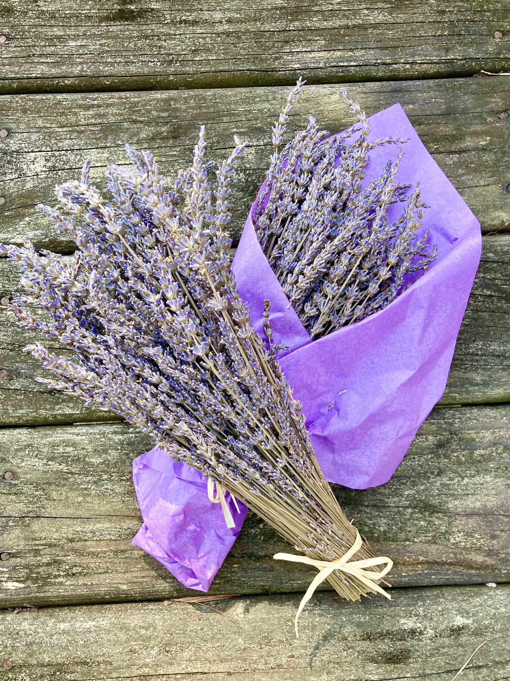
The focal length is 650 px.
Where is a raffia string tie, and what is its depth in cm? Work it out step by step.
Location: (343, 568)
Edges: (273, 557), (392, 562)
Span in pixels = √((392 - 273)² + (562 - 557)²) = 119 px
Real span ≈ 10.8 cm
Distance from the camera = focal length · real span / span in pixels = 650 · 10.8 / 119 = 59.0 cm
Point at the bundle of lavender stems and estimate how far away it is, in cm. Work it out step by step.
Location: (336, 223)
Edges: (300, 78), (361, 317)
Span in pixels = √((361 - 300)² + (317 - 78)²) = 247 px
Real span ≈ 20.4 cm
Distance from the camera = focal length · real span / span in pixels = 650 · 20.4 / 247 = 53.7 cm
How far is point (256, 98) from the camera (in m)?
0.66
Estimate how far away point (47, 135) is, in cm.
66.0
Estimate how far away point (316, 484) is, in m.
0.53
